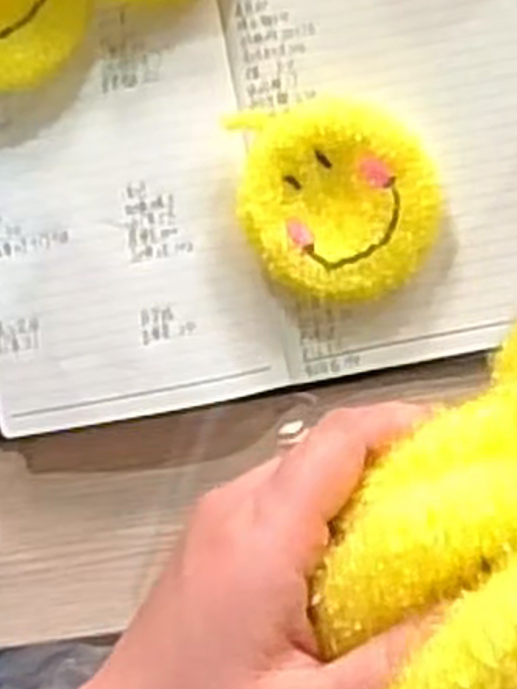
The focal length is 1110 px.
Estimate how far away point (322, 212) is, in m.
0.592
